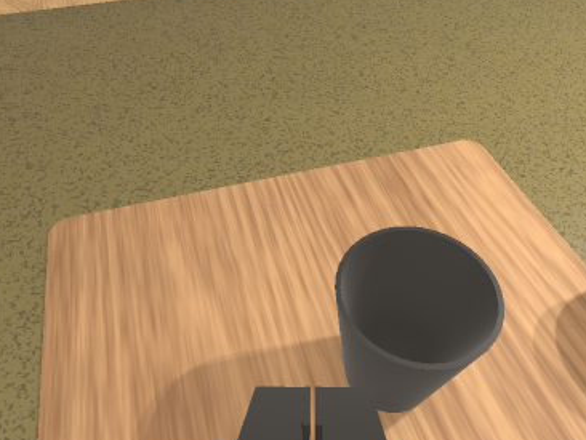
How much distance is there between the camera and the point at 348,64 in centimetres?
57.0

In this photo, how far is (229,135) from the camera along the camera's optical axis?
47.6 cm

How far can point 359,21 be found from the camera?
0.648 m

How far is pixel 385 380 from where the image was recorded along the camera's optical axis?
23.2 cm

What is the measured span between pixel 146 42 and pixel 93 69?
0.083 m

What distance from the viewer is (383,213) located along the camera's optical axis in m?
0.400

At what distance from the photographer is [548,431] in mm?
276

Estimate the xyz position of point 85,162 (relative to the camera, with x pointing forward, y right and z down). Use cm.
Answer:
(44.7, -19.8, -5.4)

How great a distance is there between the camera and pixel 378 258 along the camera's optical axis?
27.1 cm

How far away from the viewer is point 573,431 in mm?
276

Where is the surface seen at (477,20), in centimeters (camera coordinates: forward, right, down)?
(65.7, 27.0, -29.0)
